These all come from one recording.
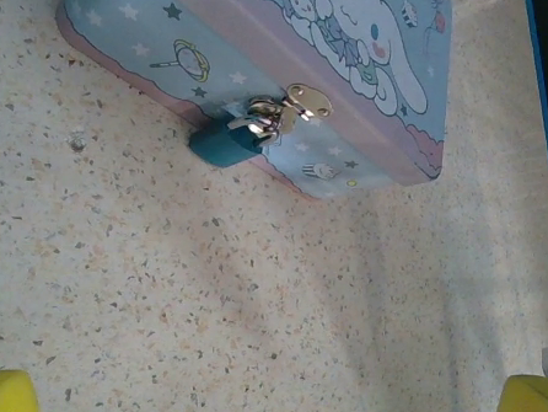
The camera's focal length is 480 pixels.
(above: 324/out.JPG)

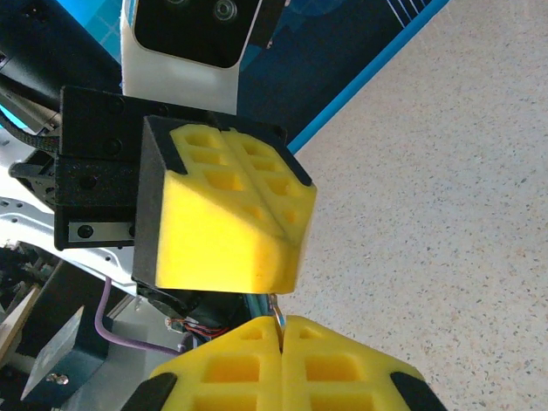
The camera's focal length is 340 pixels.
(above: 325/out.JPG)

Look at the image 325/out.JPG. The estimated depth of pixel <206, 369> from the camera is 6.7 centimetres.
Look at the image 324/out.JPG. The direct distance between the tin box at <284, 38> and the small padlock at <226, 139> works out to 5.8 centimetres.
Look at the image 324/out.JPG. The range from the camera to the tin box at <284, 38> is 16.6 centimetres.
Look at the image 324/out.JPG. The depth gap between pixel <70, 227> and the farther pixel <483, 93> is 34.0 centimetres.
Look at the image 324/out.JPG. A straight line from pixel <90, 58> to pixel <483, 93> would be 44.2 centimetres long.
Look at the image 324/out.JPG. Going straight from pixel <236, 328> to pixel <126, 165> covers 9.1 centimetres.
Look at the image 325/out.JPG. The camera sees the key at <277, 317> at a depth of 9.0 centimetres.
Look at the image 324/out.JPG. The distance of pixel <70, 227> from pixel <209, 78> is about 7.9 centimetres.
